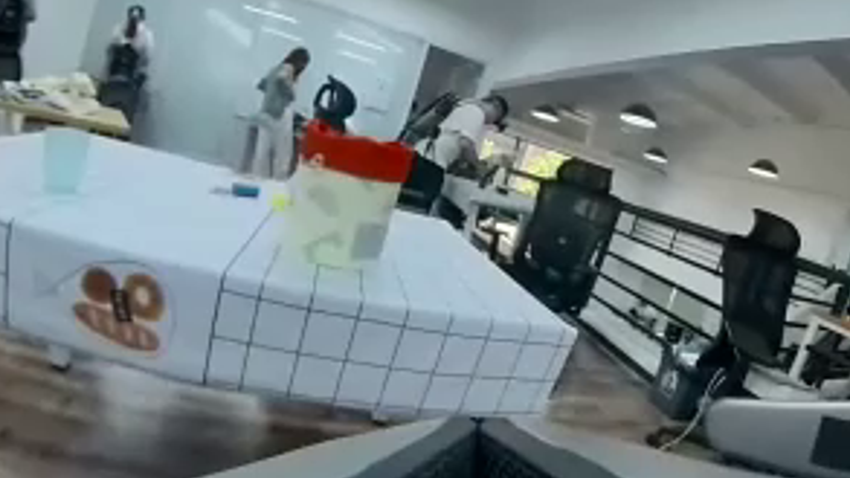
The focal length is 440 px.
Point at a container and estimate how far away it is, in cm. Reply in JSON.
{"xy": [349, 178], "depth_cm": 66.3}
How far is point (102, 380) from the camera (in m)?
1.106
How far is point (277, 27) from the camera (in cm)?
518.7
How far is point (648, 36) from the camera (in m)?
3.325
